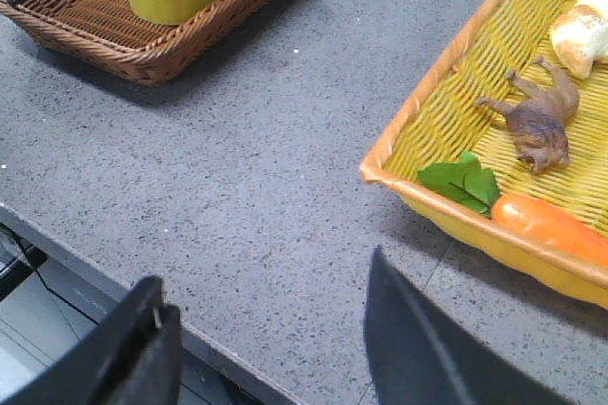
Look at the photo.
- If I'm looking through this camera, how far away is the small brown toy animal?
- 412 millimeters
- does the carrot fall within 680 millimeters of gripper tips
True or false?
- true
- Where does the small brown toy animal sit laterally compared with the fingertips?
- right 195 millimeters
